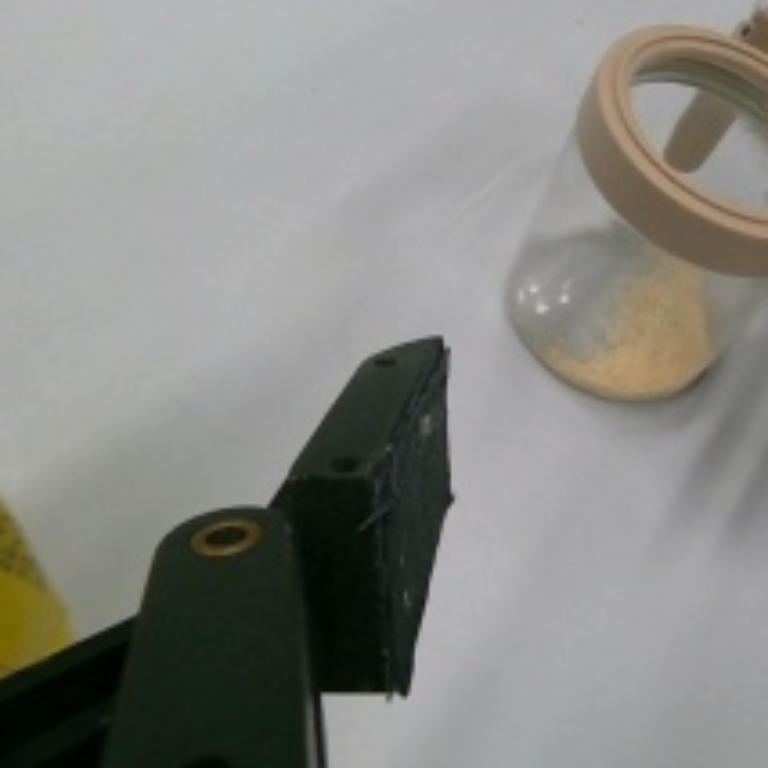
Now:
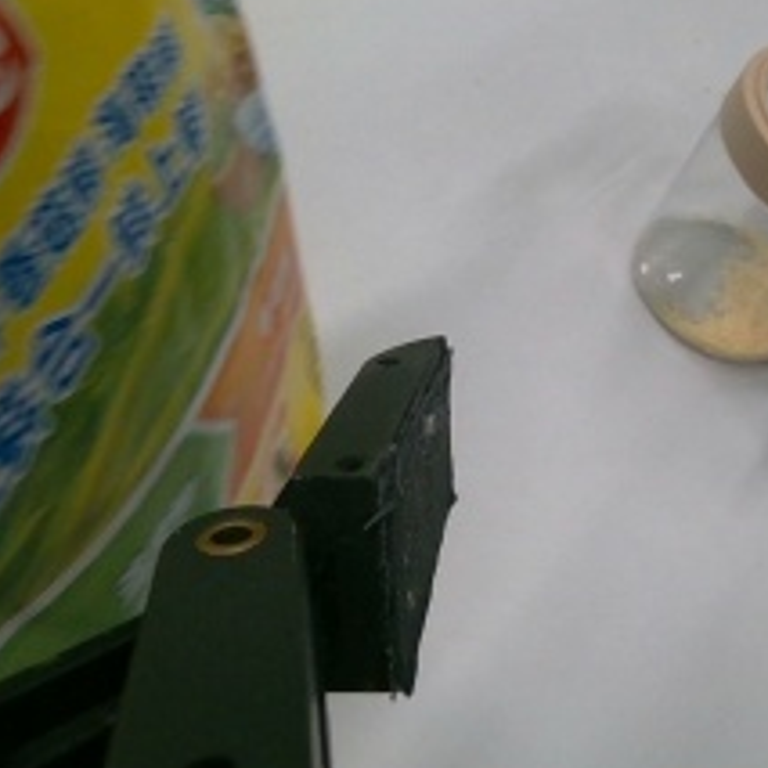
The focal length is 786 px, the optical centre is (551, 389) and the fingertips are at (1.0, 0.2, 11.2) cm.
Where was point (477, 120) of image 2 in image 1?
[317, 135]
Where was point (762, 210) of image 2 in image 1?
[636, 236]
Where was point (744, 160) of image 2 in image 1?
[606, 179]
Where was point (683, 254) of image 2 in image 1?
[567, 276]
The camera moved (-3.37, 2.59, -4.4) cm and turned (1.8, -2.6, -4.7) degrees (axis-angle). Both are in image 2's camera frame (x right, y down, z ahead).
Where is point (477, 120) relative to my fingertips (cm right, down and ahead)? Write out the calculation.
In image 1: (317, 135)
Lens distortion: small
With the camera's turn undone = (317, 135) rotated by (-1.8, 2.6, 4.7) degrees = (377, 148)
Parallax in x = 377 − 477 = -100 px
Pixels from centre = 377 − 551 = -174 px
Depth = (focal length × move right − pixels from centre × move ahead) / parallax = (786 × (-3.37) − (-174) × (-4.4)) / (-100) = (-2648.82 − 765.6) / (-100) = -3414.42 / (-100) = 34.1 cm
Right of the camera = (x − centre x) × depth / focal length = (477 − 551) × 34.1 / 786 = -3.2 cm
Down from the camera = (y − centre y) × depth / focal length = (120 − 389) × 34.1 / 786 = -11.7 cm
From the fingertips = (right, down, depth) − fingertips = (-3.2, -11.7, 34.1) − (1.0, 0.2, 11.2) = (-4.2, -11.9, 22.9) cm
Would closing now pinch that exact spot? no
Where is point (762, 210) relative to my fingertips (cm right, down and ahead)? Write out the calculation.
In image 1: (636, 236)
Lens distortion: small
With the camera's turn undone = (636, 236) rotated by (-1.8, 2.6, 4.7) degrees = (683, 270)
Parallax in x = 683 − 762 = -79 px
Pixels from centre = 683 − 551 = 132 px
Depth = (focal length × move right − pixels from centre × move ahead) / parallax = (786 × (-3.37) − 132 × (-4.4)) / (-79) = (-2648.82 − (-580.8)) / (-79) = -2068.02 / (-79) = 26.2 cm
Right of the camera = (x − centre x) × depth / focal length = (762 − 551) × 26.2 / 786 = 7.0 cm
Down from the camera = (y − centre y) × depth / focal length = (210 − 389) × 26.2 / 786 = -6.0 cm
From the fingertips = (right, down, depth) − fingertips = (7.0, -6.0, 26.2) − (1.0, 0.2, 11.2) = (6.0, -6.2, 15.0) cm
Would closing now pinch that exact spot? no
